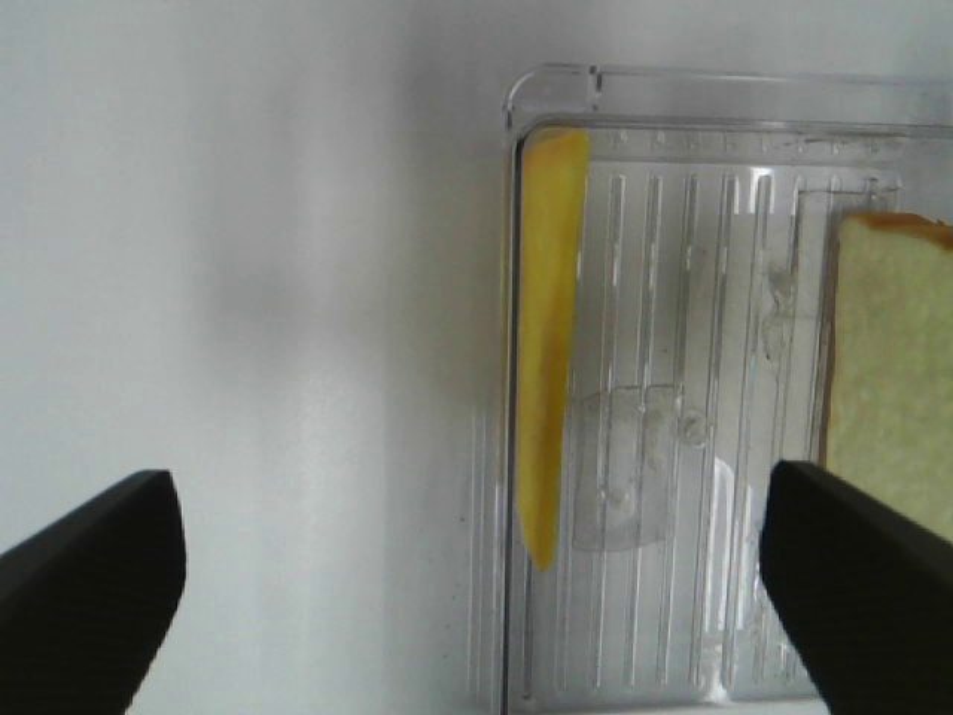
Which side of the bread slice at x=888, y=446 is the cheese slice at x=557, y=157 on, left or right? Left
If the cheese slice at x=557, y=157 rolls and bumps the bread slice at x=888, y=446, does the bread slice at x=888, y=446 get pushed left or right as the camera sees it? Right
